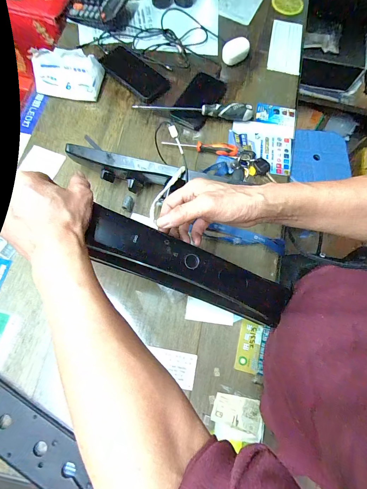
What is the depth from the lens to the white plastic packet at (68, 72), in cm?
56.5
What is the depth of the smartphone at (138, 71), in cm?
60.1
